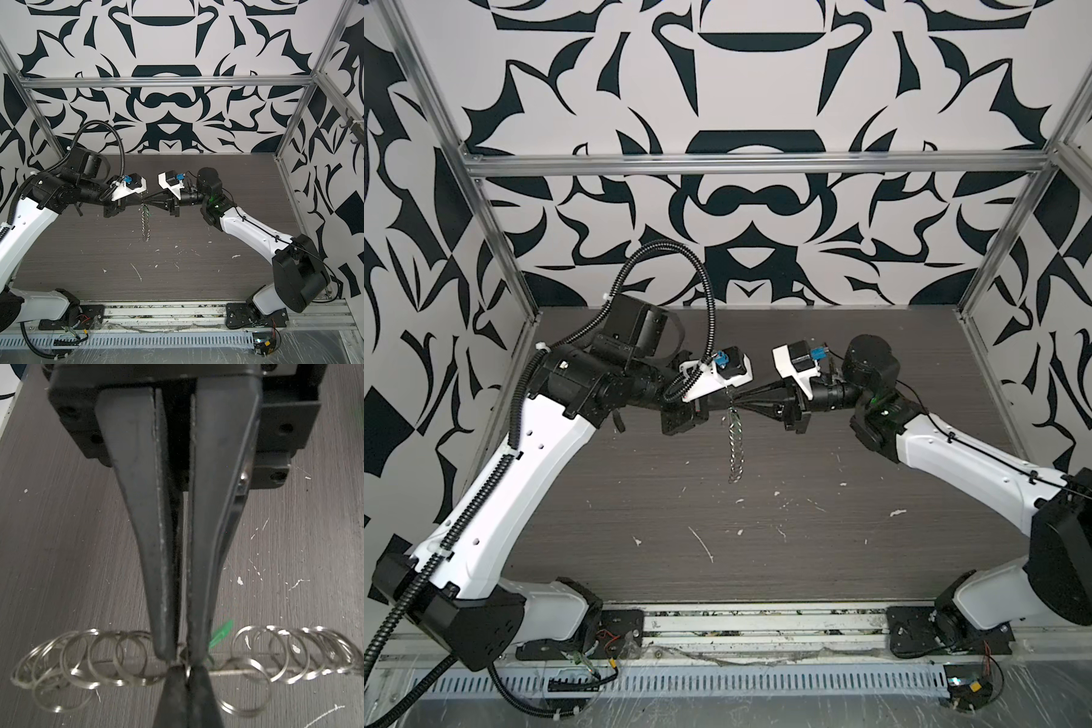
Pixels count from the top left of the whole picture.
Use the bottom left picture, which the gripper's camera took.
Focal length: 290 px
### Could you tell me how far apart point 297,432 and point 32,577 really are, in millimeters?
483 millimeters.

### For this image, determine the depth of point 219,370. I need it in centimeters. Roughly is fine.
8 centimeters.

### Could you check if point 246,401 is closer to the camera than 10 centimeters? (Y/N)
Y.

